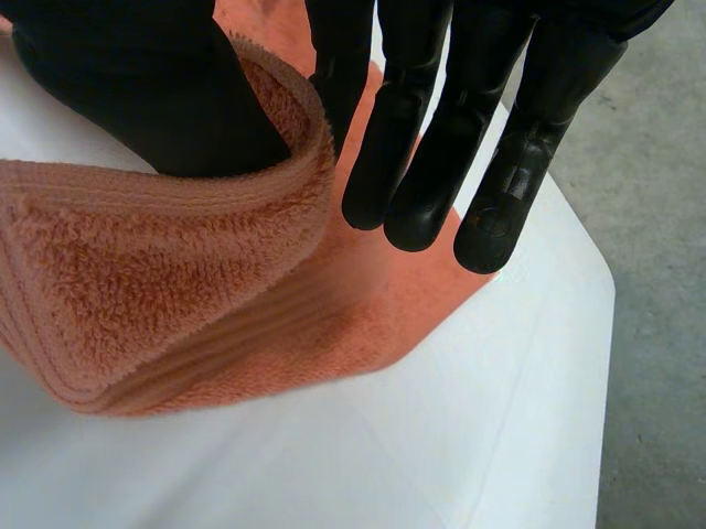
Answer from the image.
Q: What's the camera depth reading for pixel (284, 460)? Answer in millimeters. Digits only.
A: 187
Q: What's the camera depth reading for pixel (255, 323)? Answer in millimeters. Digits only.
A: 201
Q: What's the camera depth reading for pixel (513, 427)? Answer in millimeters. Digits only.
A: 314
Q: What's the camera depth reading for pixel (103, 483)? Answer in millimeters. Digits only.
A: 143
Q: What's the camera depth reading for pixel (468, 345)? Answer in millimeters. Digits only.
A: 310
